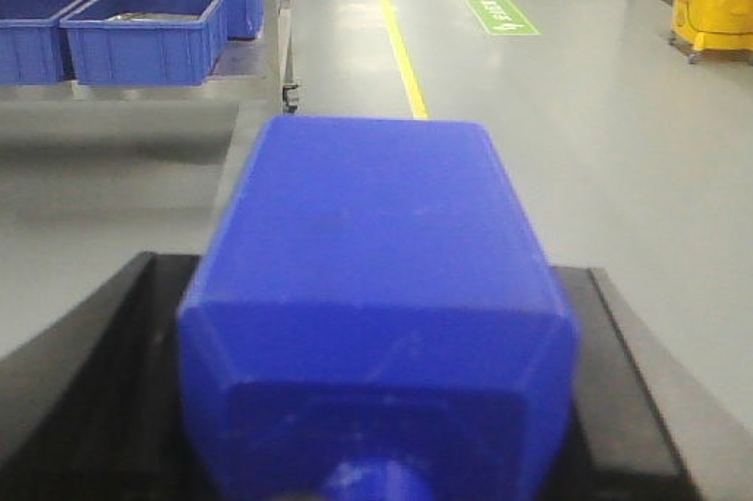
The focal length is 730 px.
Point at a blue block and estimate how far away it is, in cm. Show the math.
Pixel: (377, 325)
Edge pixels: (179, 320), (576, 337)
Size in the image = √((576 − 179)² + (337 − 320)²) = 397 px
Actual size ≈ 4.2 cm
Depth = focal length × actual size / size in the image = 730 × 4.2 / 397 = 7.7 cm
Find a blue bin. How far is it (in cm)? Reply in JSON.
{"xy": [117, 53], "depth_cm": 180.3}
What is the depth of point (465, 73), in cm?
309.2
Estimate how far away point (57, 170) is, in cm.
230.3
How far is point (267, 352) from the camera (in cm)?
7.4
